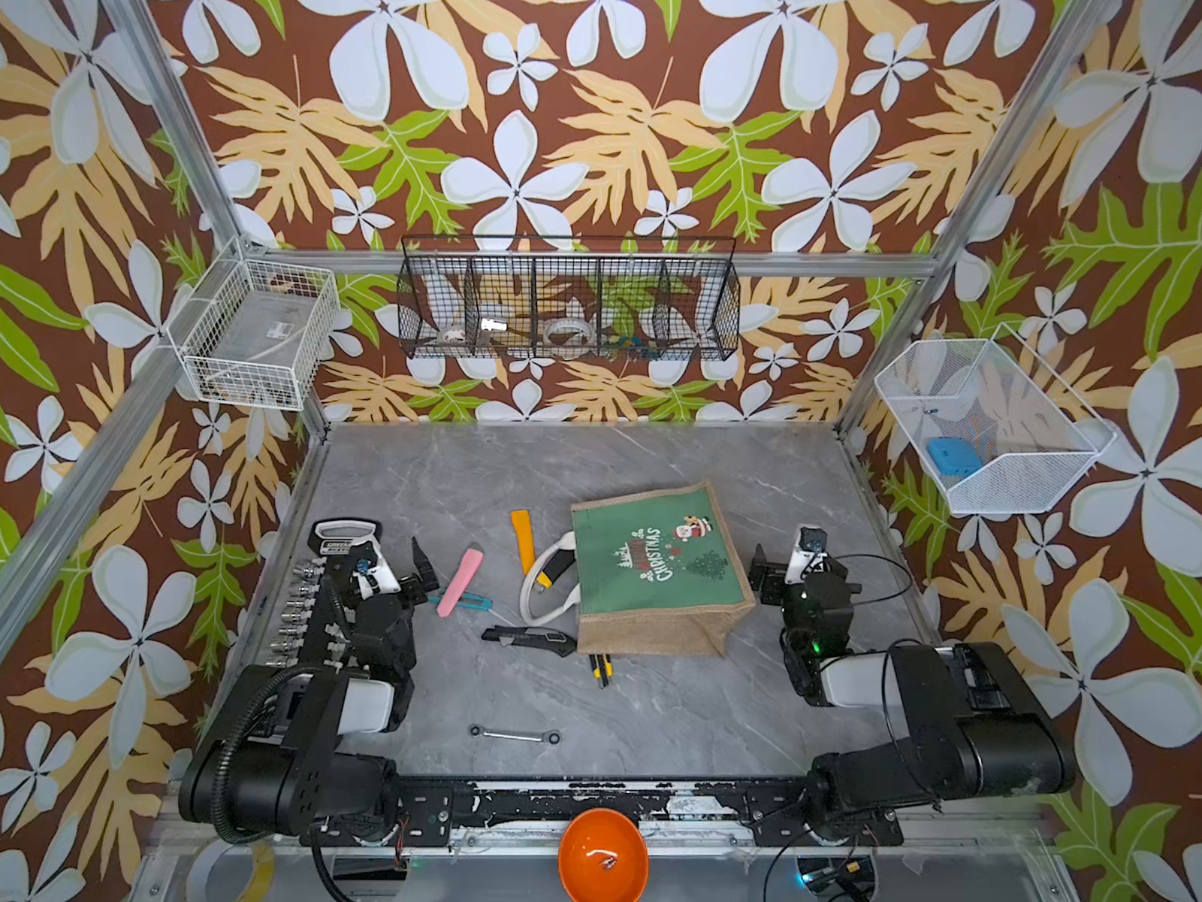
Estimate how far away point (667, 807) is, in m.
0.768
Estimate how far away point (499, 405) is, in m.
1.224
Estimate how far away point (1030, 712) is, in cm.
46.1
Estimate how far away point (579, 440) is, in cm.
120.9
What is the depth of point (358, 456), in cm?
118.3
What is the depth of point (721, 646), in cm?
86.8
